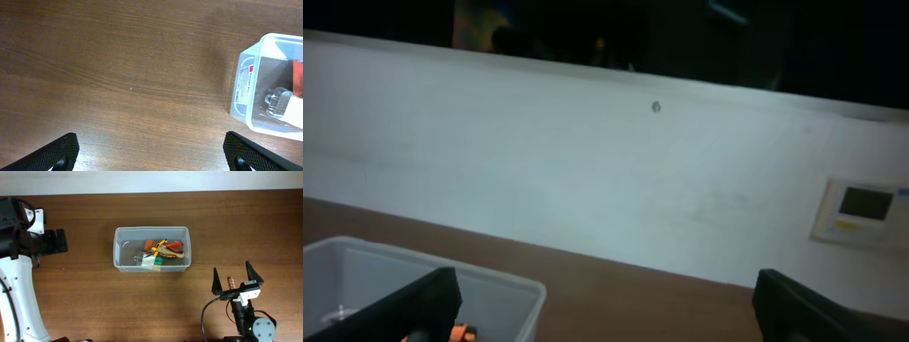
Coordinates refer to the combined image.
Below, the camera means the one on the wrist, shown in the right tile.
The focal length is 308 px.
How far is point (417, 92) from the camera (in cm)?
67.5
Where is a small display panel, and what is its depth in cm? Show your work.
Position in the image: (863, 211)
Edges: (863, 216), (868, 189)
Size in the image = √((868 - 863)² + (216 - 189)²) = 27 px
True size ≈ 5.2 cm
Distance = focal length × true size / size in the image = 308 × 5.2 / 27 = 59.3 cm
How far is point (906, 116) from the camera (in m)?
0.55
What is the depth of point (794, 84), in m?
0.57
